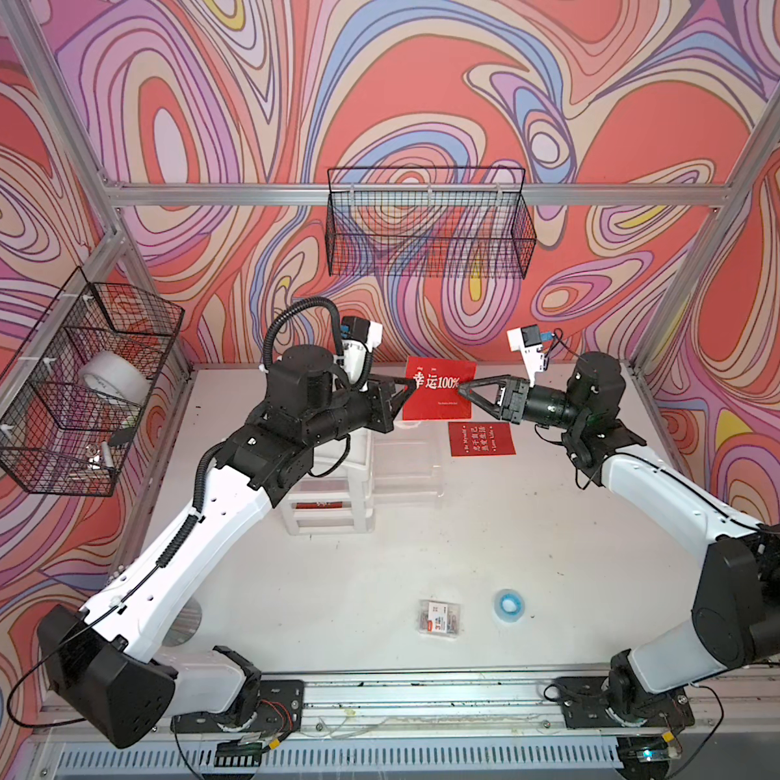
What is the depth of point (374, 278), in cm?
108.1
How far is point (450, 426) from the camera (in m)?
1.10
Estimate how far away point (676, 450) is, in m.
1.12
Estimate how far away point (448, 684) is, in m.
0.78
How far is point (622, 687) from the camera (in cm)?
66.1
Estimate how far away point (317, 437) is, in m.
0.57
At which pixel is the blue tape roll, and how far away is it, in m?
(510, 604), 0.851 m
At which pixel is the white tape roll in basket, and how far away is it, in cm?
(103, 371), 76.7 cm
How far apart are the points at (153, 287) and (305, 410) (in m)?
0.74
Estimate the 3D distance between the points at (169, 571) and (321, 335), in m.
0.84
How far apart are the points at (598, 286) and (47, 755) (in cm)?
134.1
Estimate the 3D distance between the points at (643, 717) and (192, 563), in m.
0.67
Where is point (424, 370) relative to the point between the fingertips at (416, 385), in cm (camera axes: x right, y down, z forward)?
1.2, -2.2, 0.7
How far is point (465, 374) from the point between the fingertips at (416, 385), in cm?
11.4
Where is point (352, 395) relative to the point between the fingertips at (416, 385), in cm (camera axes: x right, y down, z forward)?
-8.5, 1.7, -8.3
